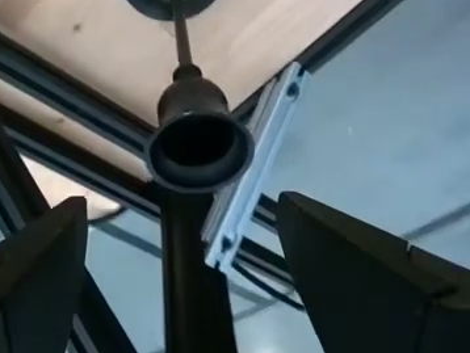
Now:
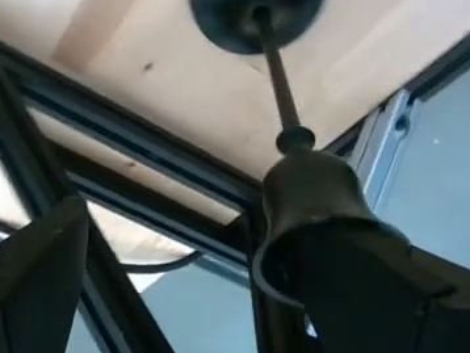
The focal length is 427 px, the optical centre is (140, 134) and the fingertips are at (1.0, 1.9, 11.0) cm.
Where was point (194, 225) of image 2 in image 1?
[120, 181]
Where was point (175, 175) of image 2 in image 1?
[102, 131]
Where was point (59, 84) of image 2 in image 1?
out of view
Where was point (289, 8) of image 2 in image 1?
out of view
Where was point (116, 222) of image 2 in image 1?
[49, 178]
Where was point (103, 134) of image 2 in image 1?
[35, 89]
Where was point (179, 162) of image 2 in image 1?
[104, 118]
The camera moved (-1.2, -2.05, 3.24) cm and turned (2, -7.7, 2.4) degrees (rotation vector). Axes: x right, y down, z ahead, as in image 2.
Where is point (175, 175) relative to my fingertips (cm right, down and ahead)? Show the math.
Match in image 1: (102, 131)
Lens distortion: small
Without the rotation = (102, 131) rotated by (-2, 7.7, -2.4) degrees = (160, 146)
Parallax in y = 146 − 175 = -29 px
Pixels from centre = 146 − 134 = 12 px
Depth = (focal length × move down − pixels from centre × move ahead) ÷ parallax = (427 × (-2.05) − 12 × 3.24) ÷ (-29) = (-875.35 − 38.88) ÷ (-29) = -914.23 ÷ (-29) = 31.5 cm
Right of the camera = (x − centre x) × depth ÷ focal length = (175 − 140) × 31.5 ÷ 427 = 2.6 cm
Down from the camera = (y − centre y) × depth ÷ focal length = (175 − 134) × 31.5 ÷ 427 = 3.0 cm
From the fingertips = (right, down, depth) − fingertips = (2.6, 3.0, 31.5) − (1.0, 1.9, 11.0) = (1.6, 1.1, 20.5) cm
If I closed now, would that point be between the fingertips? no
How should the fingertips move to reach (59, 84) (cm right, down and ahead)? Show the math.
Match in image 1: out of view, so can't triangulate
Estimated depth ≈ 27.6 cm
Right of the camera = (x − centre x) × depth ÷ focal length = (59 − 140) × 27.6 ÷ 427 = -5.2 cm
Down from the camera = (y − centre y) × depth ÷ focal length = (84 − 134) × 27.6 ÷ 427 = -3.2 cm
From the fingertips = (right, down, depth) − fingertips = (-5.2, -3.2, 27.6) − (1.0, 1.9, 11.0) = (-6.2, -5.1, 16.6) cm
If I closed now, would that point be between the fingertips? no
